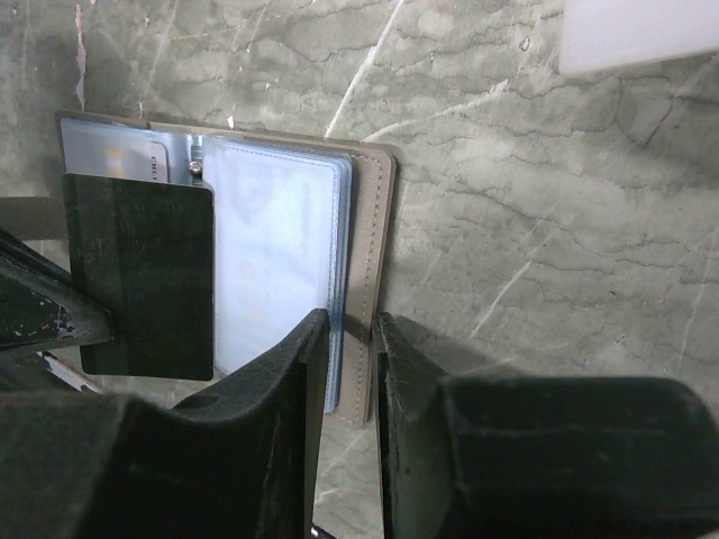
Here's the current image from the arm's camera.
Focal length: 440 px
<question>How far is the spot at pixel [145, 78] from me, looking through this camera?</question>
<answer>17.3 centimeters or so.</answer>
<question>How far is the spot at pixel [422, 484] from me, looking through this camera?</question>
<answer>4.2 centimeters or so.</answer>
<question>How far is the spot at pixel [83, 401] from me, looking through this camera?</question>
<answer>3.3 centimeters or so.</answer>
<question>How far is the spot at pixel [127, 361] from me, looking through this camera?</question>
<answer>18.5 centimeters or so.</answer>
<question>How far is the spot at pixel [320, 510] from me, looking through this camera?</question>
<answer>19.5 centimeters or so.</answer>
<question>How far is the spot at pixel [449, 84] from me, looking through this camera?</question>
<answer>12.5 centimeters or so.</answer>
<question>From this vantage point, how far off is the spot at pixel [675, 270]?</question>
<answer>Looks like 11.3 centimeters.</answer>
